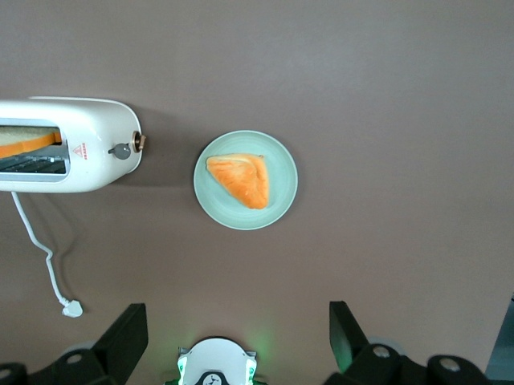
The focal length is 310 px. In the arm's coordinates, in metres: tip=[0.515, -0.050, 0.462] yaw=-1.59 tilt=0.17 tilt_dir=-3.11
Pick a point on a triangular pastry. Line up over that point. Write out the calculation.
Triangular pastry: pixel (242, 179)
Going straight down, the gripper lands at: (253, 150)
Gap right in the image ≈ -0.021 m
Gap up in the image ≈ -0.046 m
Image right, in the arm's axes = (cos(yaw), sin(yaw)) = (cos(-1.59), sin(-1.59)) = (-0.019, -1.000)
Image up, in the arm's axes = (-sin(yaw), cos(yaw)) = (1.000, -0.019)
Move = gap right × image right + gap up × image up = -0.021 × (-0.019, -1.000) + (-0.046) × (1.000, -0.019) = (-0.046, 0.022) m
New position = tip + move = (0.515, -0.050) + (-0.046, 0.022) = (0.469, -0.028) m
Length of the move = √((-0.046)² + 0.022²) = 0.051 m
Lined up to begin with (within 0.02 m)? 0.051 ≥ 0.02, so no
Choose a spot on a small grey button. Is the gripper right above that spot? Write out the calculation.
Small grey button: pixel (121, 149)
Going straight down, the gripper lands at: (253, 150)
Gap right in the image ≈ -0.191 m
Gap up in the image ≈ 0.027 m
Image right, in the arm's axes = (cos(yaw), sin(yaw)) = (cos(-1.59), sin(-1.59)) = (-0.019, -1.000)
Image up, in the arm's axes = (-sin(yaw), cos(yaw)) = (1.000, -0.019)
Move = gap right × image right + gap up × image up = -0.191 × (-0.019, -1.000) + 0.027 × (1.000, -0.019) = (0.031, 0.190) m
New position = tip + move = (0.515, -0.050) + (0.031, 0.190) = (0.546, 0.140) m
Length of the move = √(0.031² + 0.190²) = 0.193 m
Lined up (within 0.02 m)? 0.193 ≥ 0.02, so no
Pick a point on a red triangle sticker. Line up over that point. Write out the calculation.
Red triangle sticker: pixel (79, 149)
Going straight down, the gripper lands at: (253, 150)
Gap right in the image ≈ -0.242 m
Gap up in the image ≈ 0.032 m
Image right, in the arm's axes = (cos(yaw), sin(yaw)) = (cos(-1.59), sin(-1.59)) = (-0.019, -1.000)
Image up, in the arm's axes = (-sin(yaw), cos(yaw)) = (1.000, -0.019)
Move = gap right × image right + gap up × image up = -0.242 × (-0.019, -1.000) + 0.032 × (1.000, -0.019) = (0.037, 0.241) m
New position = tip + move = (0.515, -0.050) + (0.037, 0.241) = (0.552, 0.191) m
Length of the move = √(0.037² + 0.241²) = 0.244 m
Lined up to begin with (within 0.02 m)? 0.244 ≥ 0.02, so no
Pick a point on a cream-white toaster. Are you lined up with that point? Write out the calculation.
Cream-white toaster: pixel (89, 164)
Going straight down, the gripper lands at: (253, 150)
Gap right in the image ≈ -0.230 m
Gap up in the image ≈ 0.011 m (as if seen from straight overhead; perspective puts the point's pixel below the landing spot)
Image right, in the arm's axes = (cos(yaw), sin(yaw)) = (cos(-1.59), sin(-1.59)) = (-0.019, -1.000)
Image up, in the arm's axes = (-sin(yaw), cos(yaw)) = (1.000, -0.019)
Move = gap right × image right + gap up × image up = -0.230 × (-0.019, -1.000) + 0.011 × (1.000, -0.019) = (0.015, 0.230) m
New position = tip + move = (0.515, -0.050) + (0.015, 0.230) = (0.530, 0.180) m
Length of the move = √(0.015² + 0.230²) = 0.230 m
Lined up (within 0.02 m)? 0.230 ≥ 0.02, so no
